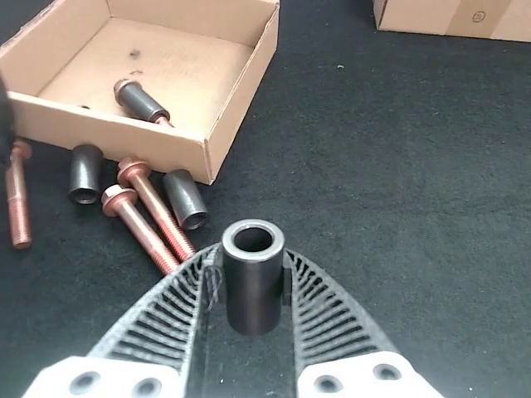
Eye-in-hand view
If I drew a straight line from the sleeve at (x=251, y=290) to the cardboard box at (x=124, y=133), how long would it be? approximately 5.7 inches
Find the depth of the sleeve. approximately 4.6 inches
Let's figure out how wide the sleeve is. approximately 0.7 inches
